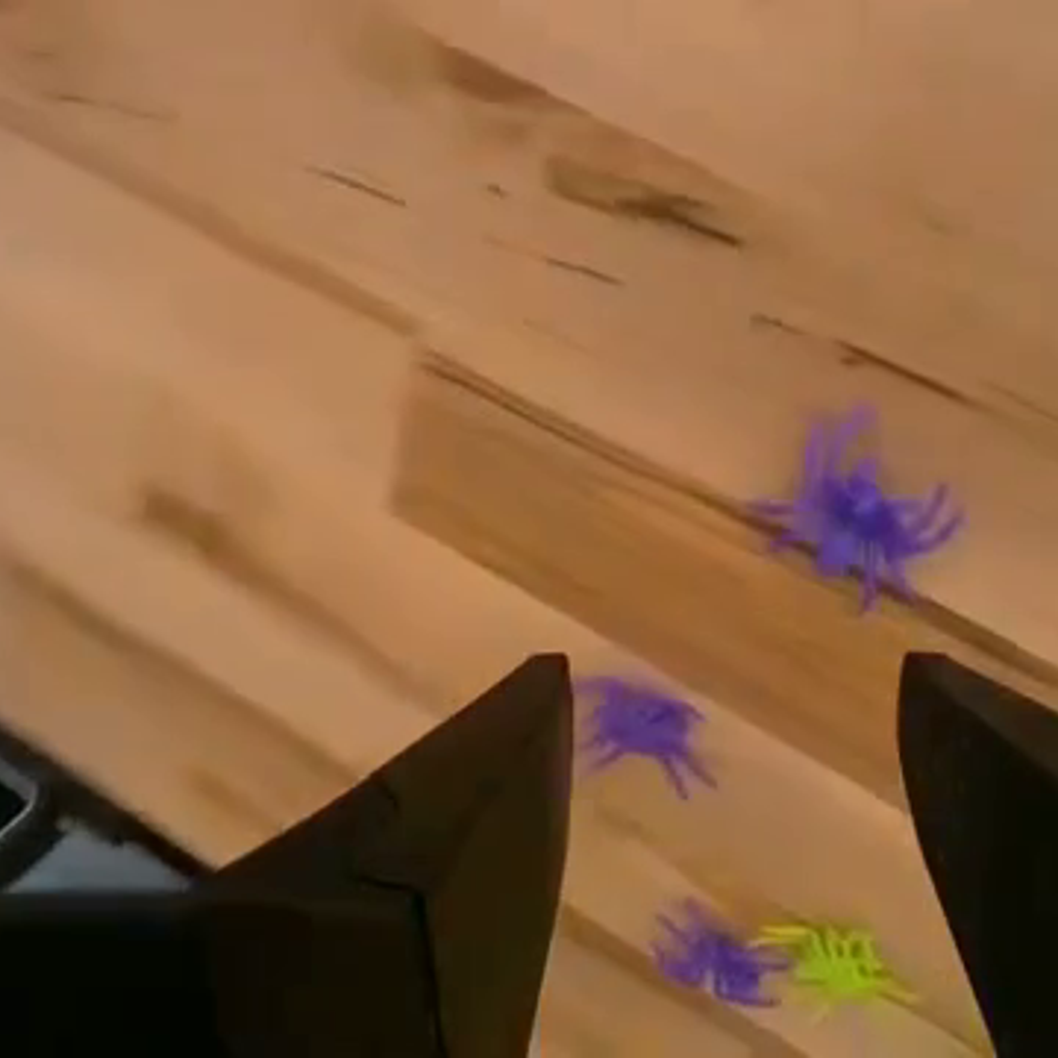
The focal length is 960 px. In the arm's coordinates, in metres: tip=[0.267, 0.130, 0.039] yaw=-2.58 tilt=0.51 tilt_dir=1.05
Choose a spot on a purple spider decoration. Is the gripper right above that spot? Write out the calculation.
Purple spider decoration: at (865, 530)
Where the gripper would land: (870, 493)
Error right in the picture ≈ -0.001 m
Error up in the picture ≈ -0.007 m
Picture right, in the arm's axes = (cos(yaw), sin(yaw)) = (cos(-2.58), sin(-2.58)) = (-0.846, -0.533)
Picture up, in the arm's axes = (-sin(yaw), cos(yaw)) = (0.533, -0.846)
Move = error right × picture right + error up × picture up = -0.001 × (-0.846, -0.533) + (-0.007) × (0.533, -0.846) = (-0.003, 0.006) m
Target = tip + move = (0.267, 0.130) + (-0.003, 0.006) = (0.264, 0.136) m
Distance to move = √((-0.003)² + 0.006²) = 0.007 m
Lined up (within 0.02 m)? 0.007 < 0.02, so yes
